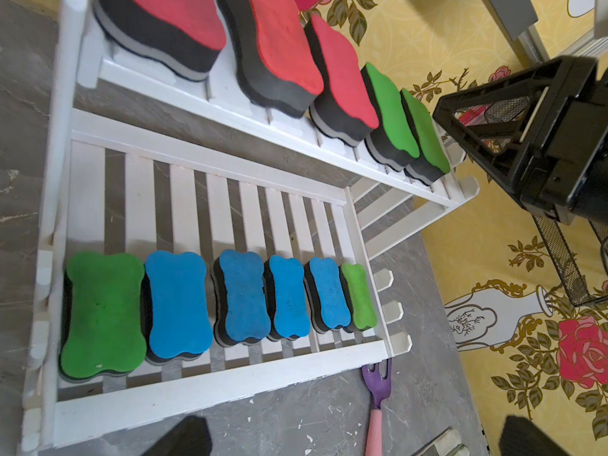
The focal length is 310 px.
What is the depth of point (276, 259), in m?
0.284
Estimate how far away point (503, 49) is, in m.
0.637
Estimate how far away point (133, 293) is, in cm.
19.6
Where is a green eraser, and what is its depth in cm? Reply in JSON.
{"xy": [104, 346], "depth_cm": 17.6}
